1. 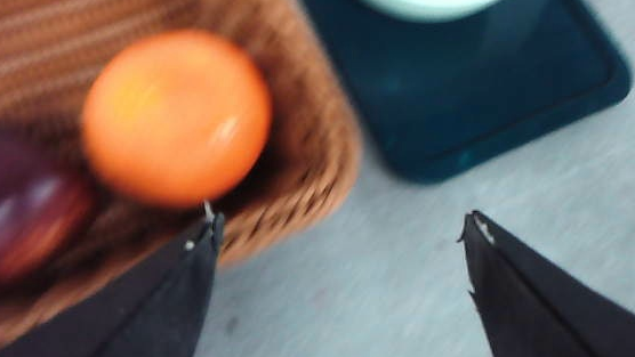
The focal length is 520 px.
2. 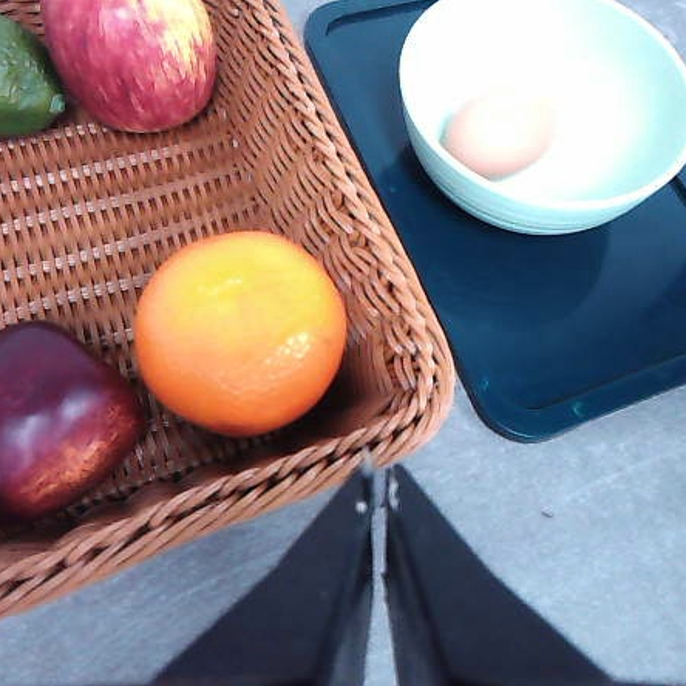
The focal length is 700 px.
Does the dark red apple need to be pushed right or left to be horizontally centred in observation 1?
right
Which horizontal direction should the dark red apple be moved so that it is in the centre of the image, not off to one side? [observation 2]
right
